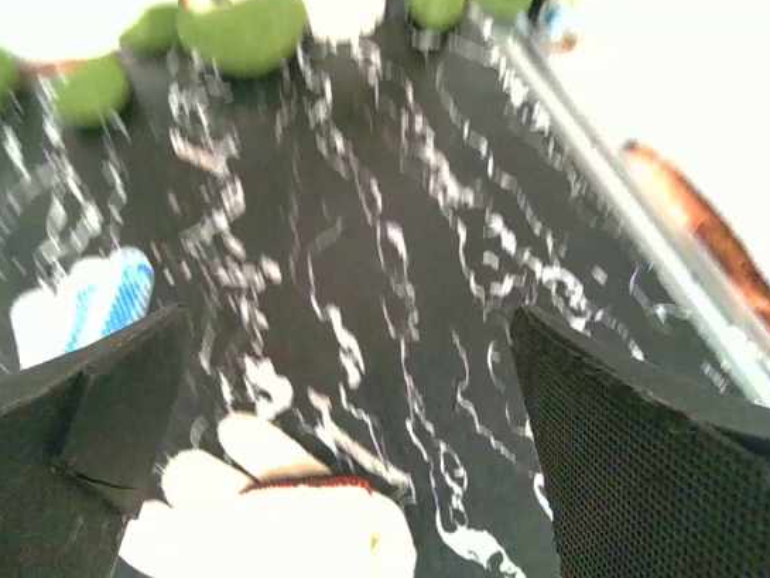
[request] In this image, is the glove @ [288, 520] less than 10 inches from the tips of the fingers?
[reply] Yep
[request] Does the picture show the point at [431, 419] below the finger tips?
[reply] Yep
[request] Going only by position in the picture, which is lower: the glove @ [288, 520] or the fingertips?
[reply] The glove @ [288, 520]
